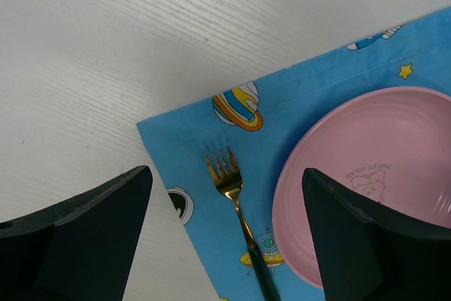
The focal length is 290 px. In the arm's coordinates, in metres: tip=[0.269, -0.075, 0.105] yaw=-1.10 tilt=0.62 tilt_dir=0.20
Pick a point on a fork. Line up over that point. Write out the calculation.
Fork: at (239, 217)
Spot straight below the gripper: (210, 129)
Offset right in the image ≈ 0.024 m
Offset up in the image ≈ -0.083 m
Image right, in the arm's axes = (cos(yaw), sin(yaw)) = (cos(-1.10), sin(-1.10)) = (0.454, -0.891)
Image up, in the arm's axes = (-sin(yaw), cos(yaw)) = (0.891, 0.454)
Move = offset right × image right + offset up × image up = 0.024 × (0.454, -0.891) + (-0.083) × (0.891, 0.454) = (-0.063, -0.059) m
New position = tip + move = (0.269, -0.075) + (-0.063, -0.059) = (0.206, -0.134) m
Distance to move = √((-0.063)² + (-0.059)²) = 0.086 m
Lined up to begin with (within 0.02 m)? 0.086 ≥ 0.02, so no
